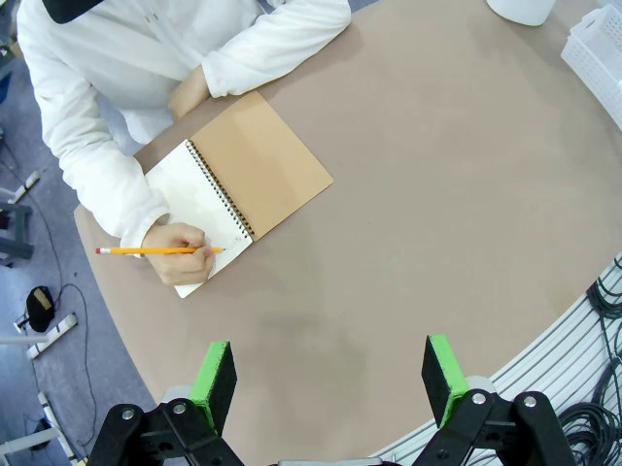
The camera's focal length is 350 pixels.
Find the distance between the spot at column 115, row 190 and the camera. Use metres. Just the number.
0.460
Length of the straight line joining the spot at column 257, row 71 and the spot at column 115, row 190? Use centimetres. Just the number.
27.9
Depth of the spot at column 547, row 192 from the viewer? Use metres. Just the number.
0.437
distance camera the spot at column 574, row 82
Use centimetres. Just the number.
45.1
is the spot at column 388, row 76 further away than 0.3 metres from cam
Yep
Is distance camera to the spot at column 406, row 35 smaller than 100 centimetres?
Yep
